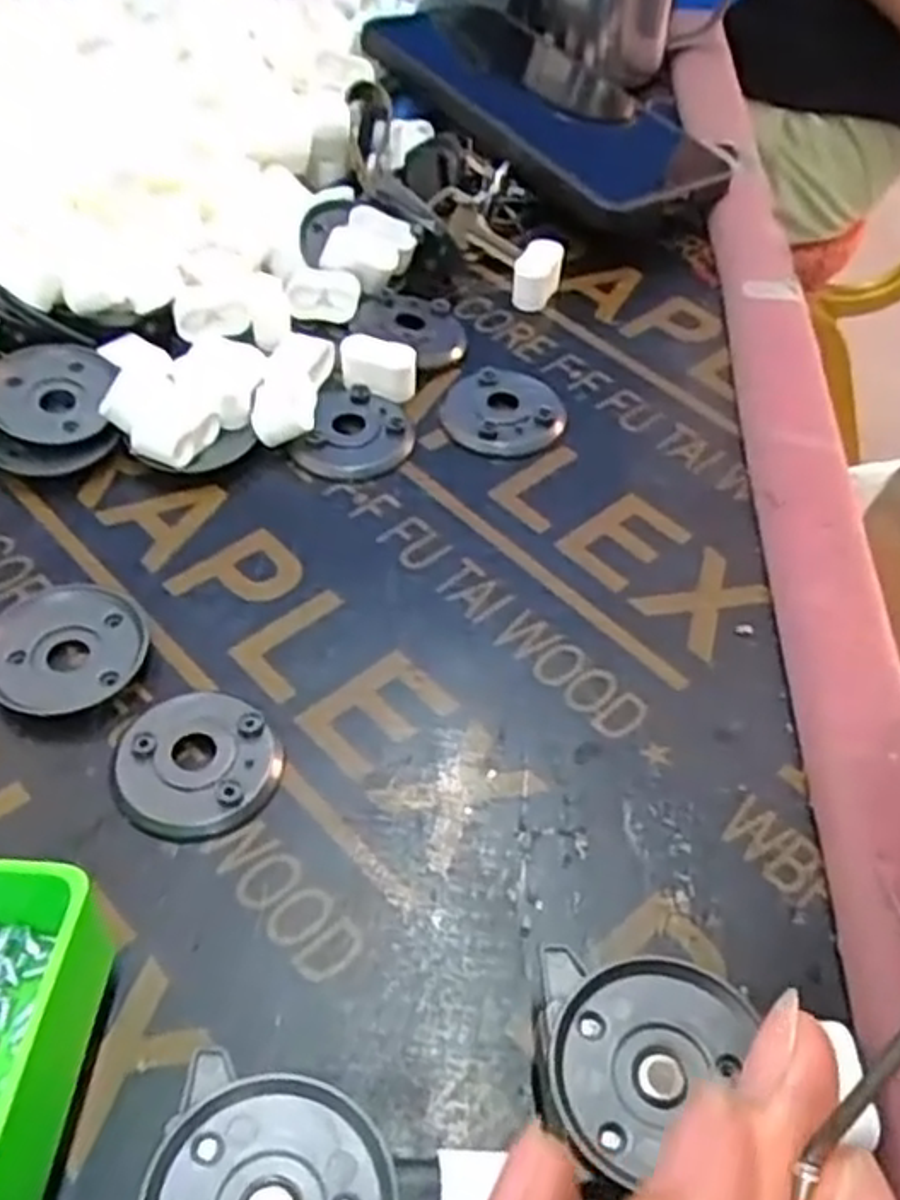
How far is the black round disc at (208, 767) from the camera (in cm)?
25.3
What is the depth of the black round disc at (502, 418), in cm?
34.3
